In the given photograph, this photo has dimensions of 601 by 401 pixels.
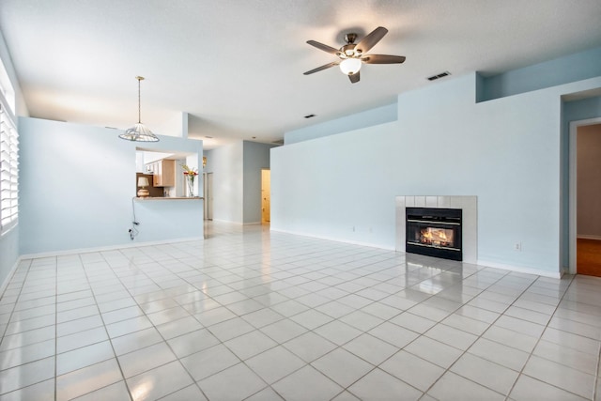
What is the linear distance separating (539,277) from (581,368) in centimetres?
238

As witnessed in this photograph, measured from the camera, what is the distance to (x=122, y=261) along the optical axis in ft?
15.4

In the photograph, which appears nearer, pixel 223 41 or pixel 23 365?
pixel 23 365

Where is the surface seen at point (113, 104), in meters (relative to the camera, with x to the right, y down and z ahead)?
(-4.00, -2.04, 5.94)

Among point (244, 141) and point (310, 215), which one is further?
point (244, 141)

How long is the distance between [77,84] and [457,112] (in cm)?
651

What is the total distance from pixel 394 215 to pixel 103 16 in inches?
204

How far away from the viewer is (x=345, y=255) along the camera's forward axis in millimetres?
5082

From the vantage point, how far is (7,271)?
11.7 ft

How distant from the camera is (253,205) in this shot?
403 inches

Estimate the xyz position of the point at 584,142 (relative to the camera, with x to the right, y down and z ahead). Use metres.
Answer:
(6.86, -1.41, 6.72)

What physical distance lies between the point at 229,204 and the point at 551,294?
30.8ft

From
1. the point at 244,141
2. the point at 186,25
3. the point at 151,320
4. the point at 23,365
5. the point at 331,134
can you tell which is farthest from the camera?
the point at 244,141

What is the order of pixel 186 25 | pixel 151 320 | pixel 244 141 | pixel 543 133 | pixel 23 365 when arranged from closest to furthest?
1. pixel 23 365
2. pixel 151 320
3. pixel 186 25
4. pixel 543 133
5. pixel 244 141

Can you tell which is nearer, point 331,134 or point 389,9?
point 389,9

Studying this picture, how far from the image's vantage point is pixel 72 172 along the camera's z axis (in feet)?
17.1

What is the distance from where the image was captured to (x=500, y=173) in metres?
4.16

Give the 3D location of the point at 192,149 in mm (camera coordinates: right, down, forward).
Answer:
(-2612, -1221, 6707)

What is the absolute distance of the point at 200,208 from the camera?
6.89 m

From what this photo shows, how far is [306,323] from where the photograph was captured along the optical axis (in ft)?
7.93

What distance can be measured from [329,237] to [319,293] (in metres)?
3.78

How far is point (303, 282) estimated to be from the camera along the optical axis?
355 cm

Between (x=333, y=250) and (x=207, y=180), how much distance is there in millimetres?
8121
